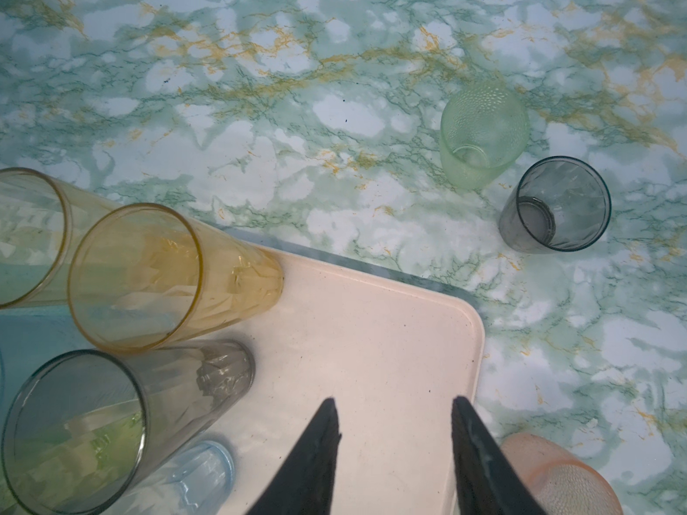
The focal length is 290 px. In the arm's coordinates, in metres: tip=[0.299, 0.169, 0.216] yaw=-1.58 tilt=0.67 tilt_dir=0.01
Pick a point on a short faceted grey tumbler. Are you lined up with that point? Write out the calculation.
Short faceted grey tumbler: at (153, 404)
Where the gripper would land if it went straight down: (391, 346)
Error right in the image ~ -0.137 m
Error up in the image ~ -0.019 m
Image right, in the arm's axes = (cos(yaw), sin(yaw)) = (cos(-1.58), sin(-1.58)) = (-0.009, -1.000)
Image up, in the arm's axes = (-sin(yaw), cos(yaw)) = (1.000, -0.009)
Move = error right * image right + error up * image up = -0.137 * (-0.009, -1.000) + (-0.019) * (1.000, -0.009) = (-0.018, 0.137) m
Target = tip + move = (0.299, 0.169) + (-0.018, 0.137) = (0.281, 0.306) m
Length of the move = sqrt((-0.018)**2 + 0.137**2) = 0.138 m
Lined up (within 0.02 m)? 0.138 >= 0.02, so no
